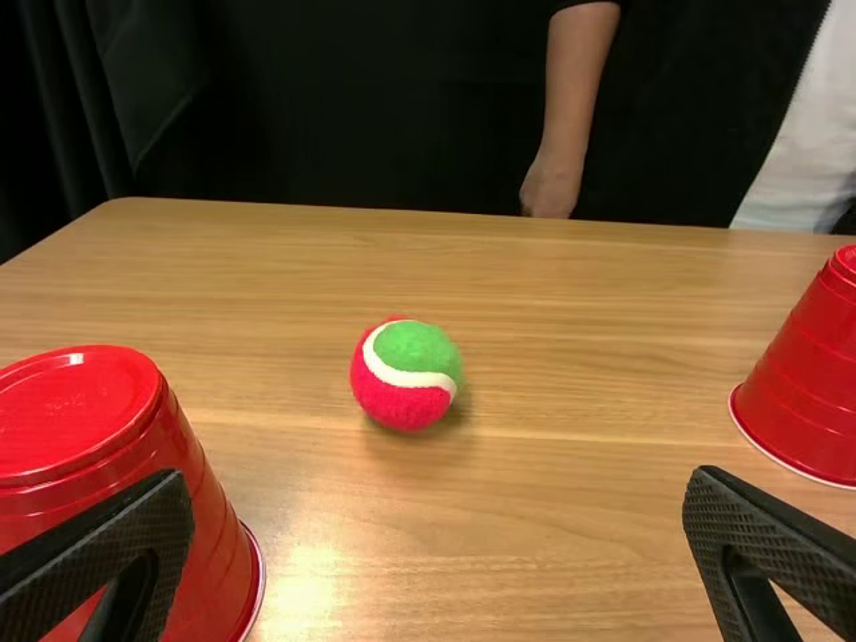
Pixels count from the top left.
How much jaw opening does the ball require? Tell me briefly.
roughly 0.063 meters
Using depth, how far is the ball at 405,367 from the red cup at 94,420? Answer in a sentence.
It's about 0.152 meters.
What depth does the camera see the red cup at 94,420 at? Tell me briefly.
Somewhere near 0.156 meters.
